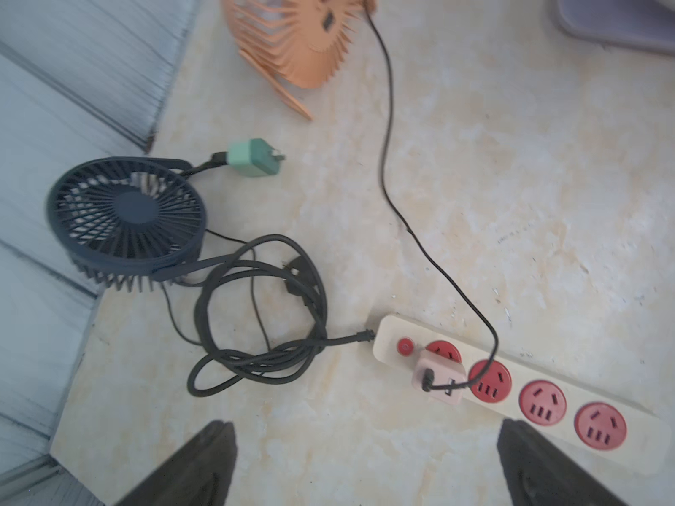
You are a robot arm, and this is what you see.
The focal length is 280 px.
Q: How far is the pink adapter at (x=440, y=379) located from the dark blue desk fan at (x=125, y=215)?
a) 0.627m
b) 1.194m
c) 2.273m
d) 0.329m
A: d)
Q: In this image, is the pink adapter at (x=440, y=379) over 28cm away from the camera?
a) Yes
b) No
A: b)
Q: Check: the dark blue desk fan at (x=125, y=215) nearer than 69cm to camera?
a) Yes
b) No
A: a)
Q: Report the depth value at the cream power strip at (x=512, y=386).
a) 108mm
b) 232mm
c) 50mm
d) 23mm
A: b)
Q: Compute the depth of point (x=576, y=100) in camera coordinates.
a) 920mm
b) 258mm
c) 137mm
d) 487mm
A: b)
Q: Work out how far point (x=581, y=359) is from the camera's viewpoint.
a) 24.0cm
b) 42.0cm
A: a)
